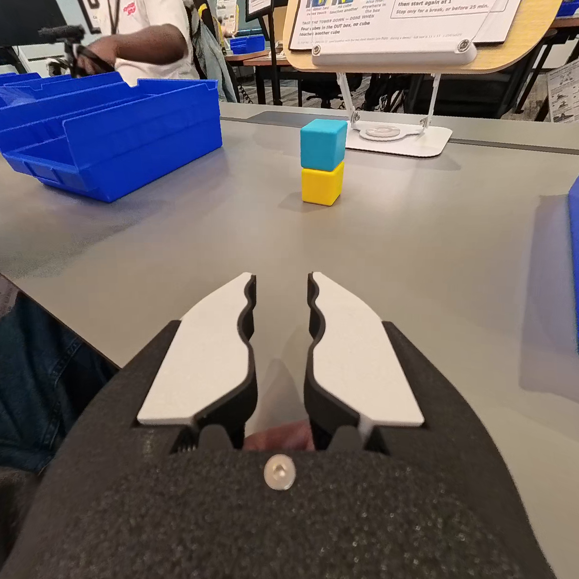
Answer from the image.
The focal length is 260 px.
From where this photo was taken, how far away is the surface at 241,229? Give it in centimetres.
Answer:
By my estimate, the surface at 241,229 is 30.1 cm from the camera.
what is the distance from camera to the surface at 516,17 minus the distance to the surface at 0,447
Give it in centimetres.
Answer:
Measured from the camera, the surface at 516,17 sits behind the surface at 0,447 by 7.2 cm.
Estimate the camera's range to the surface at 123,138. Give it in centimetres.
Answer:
From the lens, the surface at 123,138 is about 34.8 cm away.
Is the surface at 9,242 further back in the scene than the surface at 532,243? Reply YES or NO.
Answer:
YES
